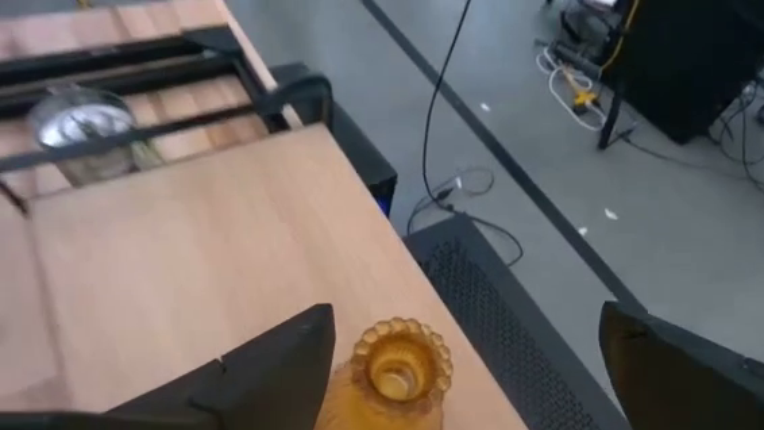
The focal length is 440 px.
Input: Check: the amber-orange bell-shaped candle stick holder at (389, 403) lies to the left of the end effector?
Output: Yes
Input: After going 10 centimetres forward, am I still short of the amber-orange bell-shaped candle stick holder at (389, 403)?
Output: No
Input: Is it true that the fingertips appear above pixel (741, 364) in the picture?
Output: Yes
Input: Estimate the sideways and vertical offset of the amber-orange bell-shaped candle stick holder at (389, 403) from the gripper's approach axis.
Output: 2.6 centimetres to the left / 6.2 centimetres down
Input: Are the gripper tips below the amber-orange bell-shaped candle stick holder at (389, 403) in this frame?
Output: No
